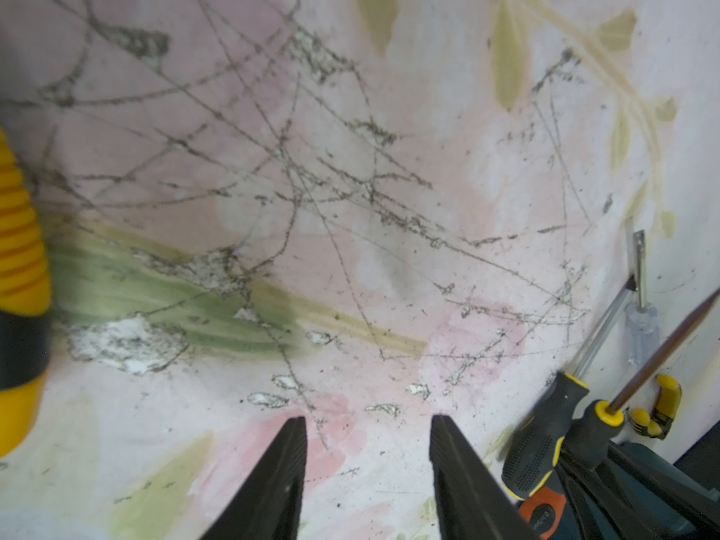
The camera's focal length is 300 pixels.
Input: From the camera, how far is pixel (686, 214)?
Output: 184 mm.
Input: Distance, pixel (598, 168) to pixel (349, 457)?
Output: 176 mm.
Input: Say which is nearer to the lens: pixel (497, 399) or pixel (544, 18).
Output: Pixel (544, 18).
Input: I need to know: is pixel (42, 96) nearer the camera than pixel (349, 457) is? Reply YES or NO.
Output: YES.
